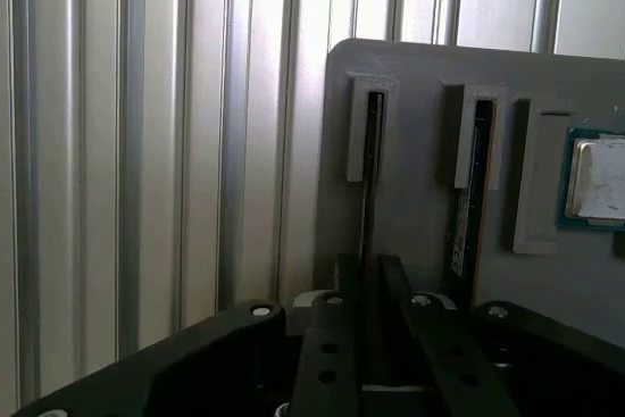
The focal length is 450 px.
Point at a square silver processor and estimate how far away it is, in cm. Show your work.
Position in the image: (613, 166)
Edges: (606, 224), (618, 135)
Size in the image = √((618 - 606)² + (224 - 135)²) = 90 px
True size ≈ 3.3 cm
Distance = focal length · true size / size in the image = 450 · 3.3 / 90 = 16.5 cm
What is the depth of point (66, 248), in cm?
17.8
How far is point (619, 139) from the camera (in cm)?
16.0
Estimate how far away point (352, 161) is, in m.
0.159
